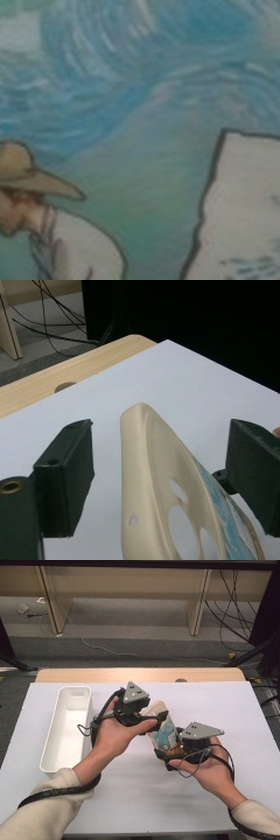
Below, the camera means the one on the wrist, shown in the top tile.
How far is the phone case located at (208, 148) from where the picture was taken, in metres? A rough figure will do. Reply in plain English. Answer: Looking through the camera, the phone case located at (208, 148) is about 0.07m away.
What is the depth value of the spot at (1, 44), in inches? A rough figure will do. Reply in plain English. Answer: The spot at (1, 44) appears at a camera distance of 3in.
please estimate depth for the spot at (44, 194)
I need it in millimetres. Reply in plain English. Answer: The distance between the lens and the spot at (44, 194) is 71mm.
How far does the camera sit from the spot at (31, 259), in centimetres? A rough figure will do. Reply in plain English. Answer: The spot at (31, 259) has a depth from the camera of 7cm.
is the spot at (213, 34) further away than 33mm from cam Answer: yes
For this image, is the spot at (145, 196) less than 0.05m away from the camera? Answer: no
